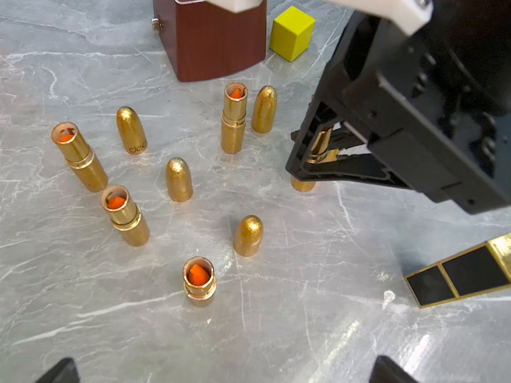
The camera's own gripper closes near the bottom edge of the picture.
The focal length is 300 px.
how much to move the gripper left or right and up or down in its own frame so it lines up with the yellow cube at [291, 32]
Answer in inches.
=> Right: 2.4 inches; up: 3.7 inches.
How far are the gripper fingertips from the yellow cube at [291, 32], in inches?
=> 11.0 inches.
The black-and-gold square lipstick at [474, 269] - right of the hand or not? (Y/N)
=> Y.
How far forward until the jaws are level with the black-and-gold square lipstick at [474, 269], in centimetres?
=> 6.8 centimetres.
